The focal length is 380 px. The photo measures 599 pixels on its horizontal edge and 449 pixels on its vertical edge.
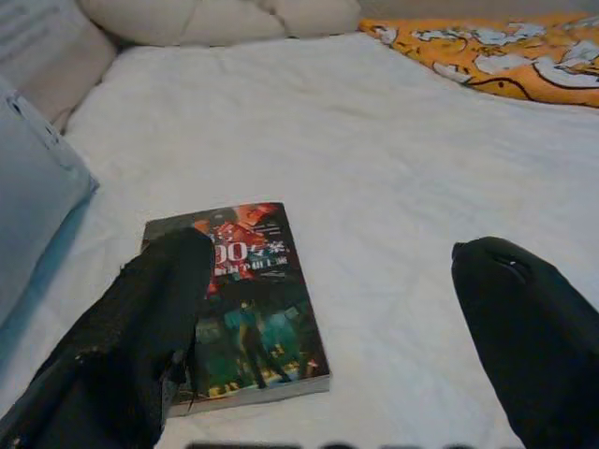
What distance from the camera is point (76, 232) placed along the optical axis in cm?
38.7

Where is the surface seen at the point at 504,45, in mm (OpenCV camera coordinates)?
(522, -467, 983)

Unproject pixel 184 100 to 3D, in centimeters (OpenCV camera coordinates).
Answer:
(-21.5, -22.9, 69.7)

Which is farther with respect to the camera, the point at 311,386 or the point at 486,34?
the point at 486,34

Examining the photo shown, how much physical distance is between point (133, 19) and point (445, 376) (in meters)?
1.042

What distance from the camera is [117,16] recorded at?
0.924 meters

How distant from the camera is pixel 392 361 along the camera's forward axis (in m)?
0.277

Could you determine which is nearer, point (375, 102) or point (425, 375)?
point (425, 375)

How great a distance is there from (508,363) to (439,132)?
56.6 centimetres

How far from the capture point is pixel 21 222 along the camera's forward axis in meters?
0.295

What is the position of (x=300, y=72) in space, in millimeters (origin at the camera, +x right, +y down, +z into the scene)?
(-4, -332, 826)

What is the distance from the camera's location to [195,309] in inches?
3.45

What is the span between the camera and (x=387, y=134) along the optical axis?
1.917 ft

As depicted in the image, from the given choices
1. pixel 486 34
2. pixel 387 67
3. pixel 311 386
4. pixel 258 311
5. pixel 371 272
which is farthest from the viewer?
pixel 486 34

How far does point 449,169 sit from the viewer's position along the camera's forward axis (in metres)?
0.499

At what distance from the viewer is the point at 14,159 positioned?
0.300 meters

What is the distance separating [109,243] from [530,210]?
1.477 ft

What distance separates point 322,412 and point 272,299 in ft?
0.300

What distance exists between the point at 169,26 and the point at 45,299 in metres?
0.865

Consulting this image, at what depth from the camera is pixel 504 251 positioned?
0.280ft

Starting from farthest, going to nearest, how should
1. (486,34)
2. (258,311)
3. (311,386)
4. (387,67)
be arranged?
(486,34)
(387,67)
(258,311)
(311,386)

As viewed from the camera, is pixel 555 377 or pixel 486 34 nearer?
pixel 555 377

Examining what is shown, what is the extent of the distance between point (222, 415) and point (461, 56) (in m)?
0.927
